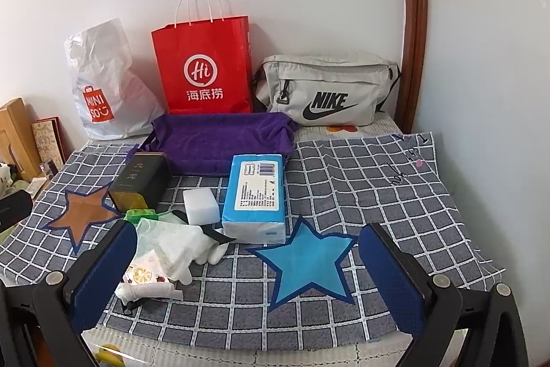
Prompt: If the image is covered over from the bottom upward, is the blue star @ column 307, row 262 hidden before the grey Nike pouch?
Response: yes

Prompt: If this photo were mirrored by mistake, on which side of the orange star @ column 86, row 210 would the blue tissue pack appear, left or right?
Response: left

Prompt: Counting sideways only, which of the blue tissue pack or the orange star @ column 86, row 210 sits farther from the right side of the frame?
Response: the orange star

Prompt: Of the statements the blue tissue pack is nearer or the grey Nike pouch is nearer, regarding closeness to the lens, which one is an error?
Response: the grey Nike pouch is nearer

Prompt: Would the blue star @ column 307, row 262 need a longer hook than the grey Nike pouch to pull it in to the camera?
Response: no

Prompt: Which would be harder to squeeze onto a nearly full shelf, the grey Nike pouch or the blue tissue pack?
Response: the grey Nike pouch

